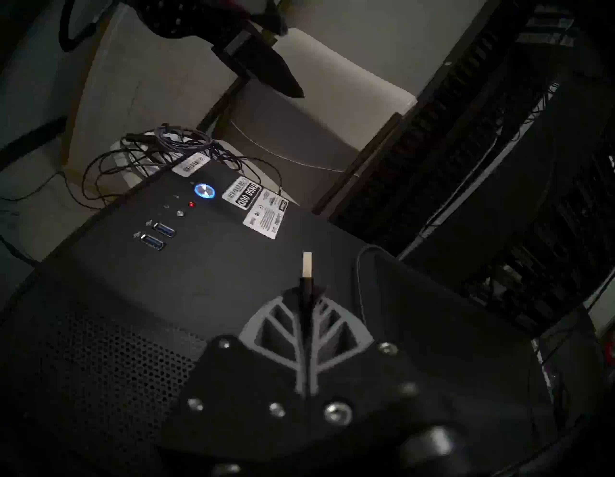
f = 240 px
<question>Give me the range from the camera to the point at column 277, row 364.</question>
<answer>0.064 m</answer>
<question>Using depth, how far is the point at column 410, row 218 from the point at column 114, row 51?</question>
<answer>1.341 m</answer>
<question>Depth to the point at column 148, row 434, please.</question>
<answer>0.075 m</answer>
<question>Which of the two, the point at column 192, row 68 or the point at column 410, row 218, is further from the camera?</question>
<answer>The point at column 410, row 218</answer>
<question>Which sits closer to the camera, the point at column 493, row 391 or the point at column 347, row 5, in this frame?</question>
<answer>The point at column 493, row 391</answer>
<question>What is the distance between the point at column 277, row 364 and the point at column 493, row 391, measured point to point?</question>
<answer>0.282 m</answer>
